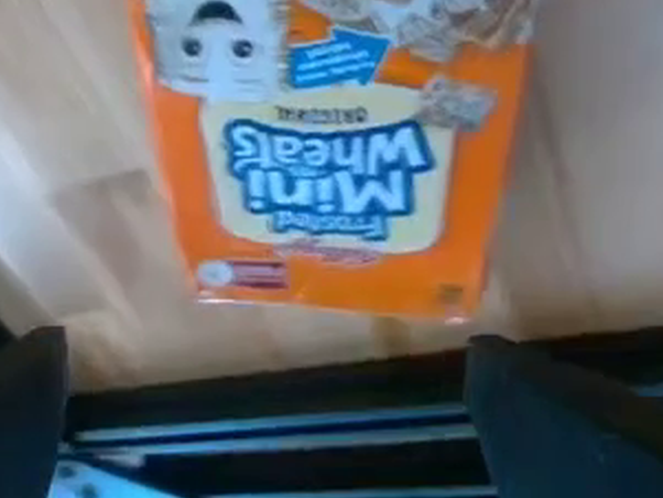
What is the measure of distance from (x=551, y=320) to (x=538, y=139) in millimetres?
78

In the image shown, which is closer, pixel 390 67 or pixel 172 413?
pixel 390 67

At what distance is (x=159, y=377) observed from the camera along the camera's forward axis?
30.8cm

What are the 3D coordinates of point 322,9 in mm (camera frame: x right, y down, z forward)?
(-2, -44, 132)

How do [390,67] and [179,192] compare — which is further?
[179,192]

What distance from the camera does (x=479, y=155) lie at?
0.512 ft

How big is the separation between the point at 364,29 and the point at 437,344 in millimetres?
160

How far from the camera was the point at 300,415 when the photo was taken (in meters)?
0.29

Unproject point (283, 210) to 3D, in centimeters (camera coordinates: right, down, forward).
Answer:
(-1.2, -0.9, 17.4)

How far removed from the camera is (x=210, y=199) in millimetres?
172

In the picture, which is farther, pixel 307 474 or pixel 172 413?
pixel 307 474

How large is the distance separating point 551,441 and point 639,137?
0.13m

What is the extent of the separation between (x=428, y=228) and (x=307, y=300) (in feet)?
0.14

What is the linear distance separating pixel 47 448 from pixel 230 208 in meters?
0.09

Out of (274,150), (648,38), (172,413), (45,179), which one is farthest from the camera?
(172,413)

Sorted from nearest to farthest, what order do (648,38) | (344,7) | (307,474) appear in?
(344,7), (648,38), (307,474)

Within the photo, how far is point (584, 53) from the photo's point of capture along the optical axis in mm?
184

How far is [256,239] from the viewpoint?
18.2 cm

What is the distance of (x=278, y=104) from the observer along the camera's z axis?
0.15 m

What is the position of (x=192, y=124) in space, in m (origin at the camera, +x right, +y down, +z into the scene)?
(-0.031, -0.028, 0.155)

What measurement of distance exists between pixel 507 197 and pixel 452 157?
66 mm

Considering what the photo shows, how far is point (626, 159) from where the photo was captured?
206mm

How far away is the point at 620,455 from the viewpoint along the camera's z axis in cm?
8.0
